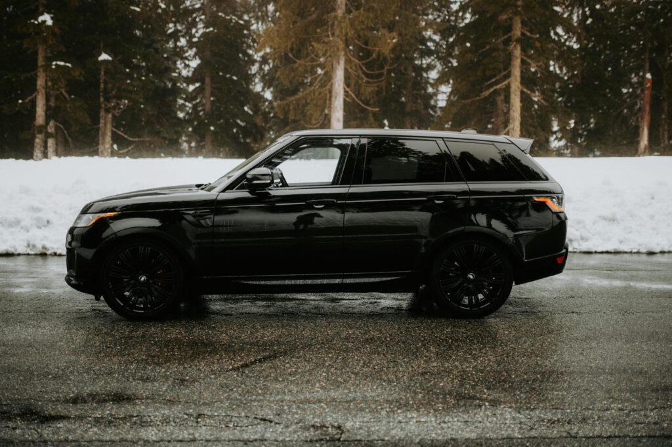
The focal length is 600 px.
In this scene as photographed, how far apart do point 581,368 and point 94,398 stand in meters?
3.40

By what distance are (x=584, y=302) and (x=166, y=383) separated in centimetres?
472

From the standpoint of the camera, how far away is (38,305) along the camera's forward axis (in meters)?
6.42

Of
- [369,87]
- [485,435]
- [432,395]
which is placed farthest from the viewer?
[369,87]

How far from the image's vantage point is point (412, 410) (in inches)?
143

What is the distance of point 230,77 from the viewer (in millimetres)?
41688

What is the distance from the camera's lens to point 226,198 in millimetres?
5789

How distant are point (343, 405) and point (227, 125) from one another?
39.5 metres

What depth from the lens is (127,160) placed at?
22578 millimetres

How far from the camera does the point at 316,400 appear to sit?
3.79 meters

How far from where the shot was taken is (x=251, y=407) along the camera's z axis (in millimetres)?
3666

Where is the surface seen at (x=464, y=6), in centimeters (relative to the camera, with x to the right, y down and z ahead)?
(699, -1178, 3266)

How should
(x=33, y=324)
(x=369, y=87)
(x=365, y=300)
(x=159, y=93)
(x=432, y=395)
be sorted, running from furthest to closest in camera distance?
(x=159, y=93) → (x=369, y=87) → (x=365, y=300) → (x=33, y=324) → (x=432, y=395)

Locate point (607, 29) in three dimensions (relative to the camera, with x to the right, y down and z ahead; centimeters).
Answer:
(1671, -1196, 3709)

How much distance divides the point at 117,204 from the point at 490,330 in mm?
3738

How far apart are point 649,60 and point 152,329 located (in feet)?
136

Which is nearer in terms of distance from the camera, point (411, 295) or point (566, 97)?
point (411, 295)

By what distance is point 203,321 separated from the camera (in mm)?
5891

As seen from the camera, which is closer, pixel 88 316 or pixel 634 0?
pixel 88 316

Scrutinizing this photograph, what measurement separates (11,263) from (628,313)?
27.8 ft

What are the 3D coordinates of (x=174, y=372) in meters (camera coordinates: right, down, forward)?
(-1.16, 1.07, 4.34)

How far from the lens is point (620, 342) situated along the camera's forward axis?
514 centimetres

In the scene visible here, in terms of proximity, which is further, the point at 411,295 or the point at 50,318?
the point at 411,295
